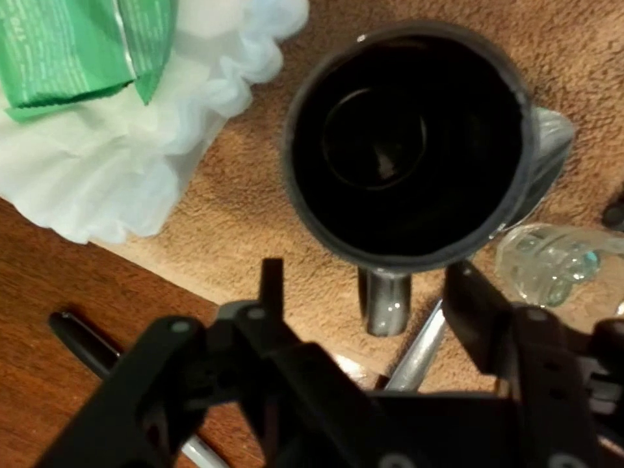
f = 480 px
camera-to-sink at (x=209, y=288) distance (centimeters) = Not found.
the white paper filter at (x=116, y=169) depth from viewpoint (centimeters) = 20.6
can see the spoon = 1.
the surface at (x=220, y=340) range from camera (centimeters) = 11.8
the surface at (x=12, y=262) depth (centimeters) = 23.9
